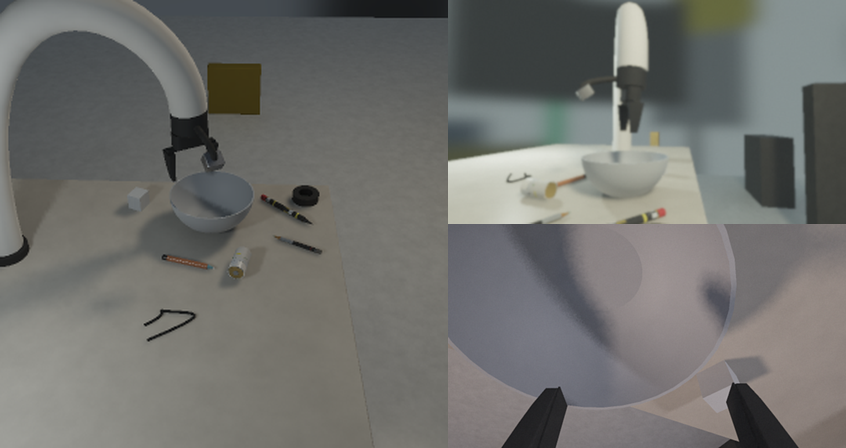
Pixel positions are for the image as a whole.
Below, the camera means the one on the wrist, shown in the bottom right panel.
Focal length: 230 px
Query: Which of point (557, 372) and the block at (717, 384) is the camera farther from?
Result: block at (717, 384)
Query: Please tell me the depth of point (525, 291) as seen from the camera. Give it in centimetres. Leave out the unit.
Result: 19.3
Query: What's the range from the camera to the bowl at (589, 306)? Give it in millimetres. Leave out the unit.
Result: 217
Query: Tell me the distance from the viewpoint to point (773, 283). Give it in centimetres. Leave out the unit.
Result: 21.4
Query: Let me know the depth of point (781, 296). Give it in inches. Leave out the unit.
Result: 8.7
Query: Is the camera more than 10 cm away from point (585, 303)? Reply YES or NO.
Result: YES.
